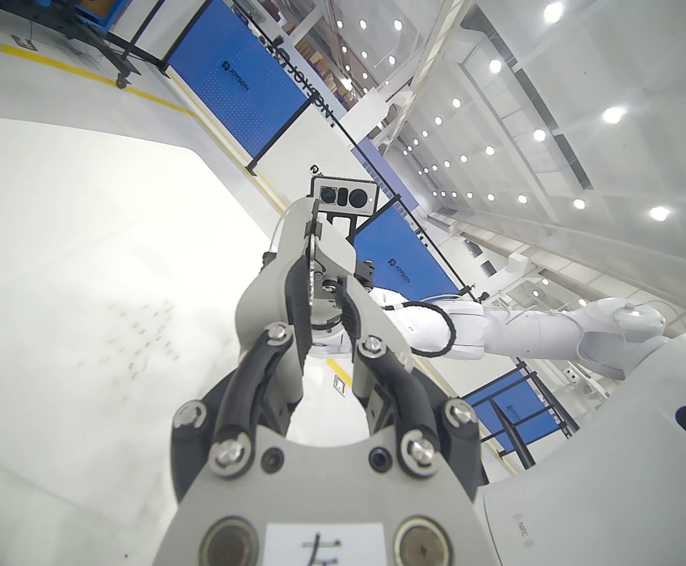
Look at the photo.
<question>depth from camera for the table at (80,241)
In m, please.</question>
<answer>around 0.27 m</answer>
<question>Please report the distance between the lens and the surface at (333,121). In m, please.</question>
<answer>around 3.10 m</answer>
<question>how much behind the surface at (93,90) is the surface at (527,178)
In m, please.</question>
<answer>around 3.83 m</answer>
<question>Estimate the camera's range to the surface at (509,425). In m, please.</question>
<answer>around 1.70 m</answer>
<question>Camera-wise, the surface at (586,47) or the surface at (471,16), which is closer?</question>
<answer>the surface at (586,47)</answer>
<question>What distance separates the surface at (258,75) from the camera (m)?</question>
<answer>around 2.68 m</answer>
